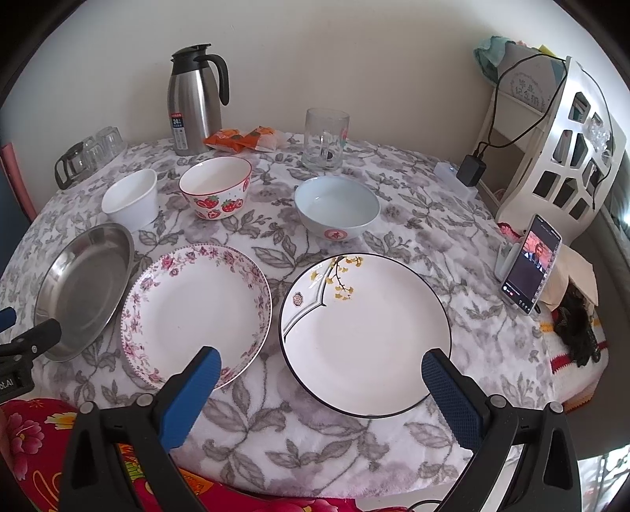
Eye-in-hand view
- How far off is pixel (494, 351) from whoever took this picture? Tell me briefly.
- Approximately 0.250 metres.
- What's nearer the camera in this picture, pixel (358, 409) or pixel (314, 296)? Answer in a sentence.
- Pretty sure it's pixel (358, 409).
- So how far is pixel (283, 169) from pixel (166, 295)? Tell me briefly.
- About 0.308 metres, straight-line.
- Answer this for the image: pixel (166, 295) closer to the camera than pixel (328, 210)? Return a boolean.
- true
- I'd like the distance from the camera to pixel (283, 169). Answer in a sentence.
- The camera is 0.425 metres from pixel (283, 169).
- Depth estimate for pixel (487, 260), please. Tell me briefly.
- 0.347 metres from the camera.
- how far is it pixel (494, 351) to pixel (314, 296)
Tell me briefly.
- approx 0.251 metres
